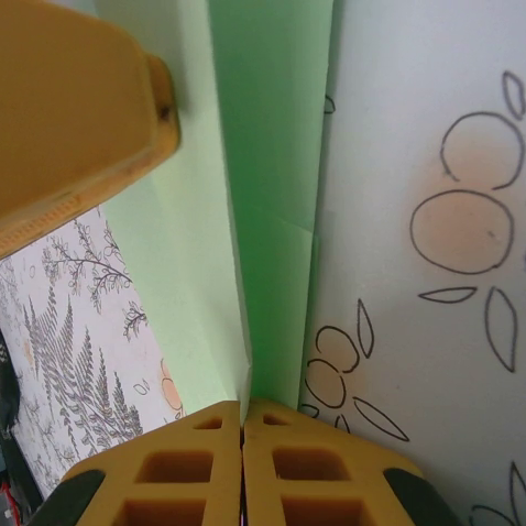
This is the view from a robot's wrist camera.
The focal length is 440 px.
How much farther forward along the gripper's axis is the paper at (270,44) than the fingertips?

roughly 0.2 inches

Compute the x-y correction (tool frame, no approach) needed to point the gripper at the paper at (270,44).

0.2 inches to the right, 2.9 inches up

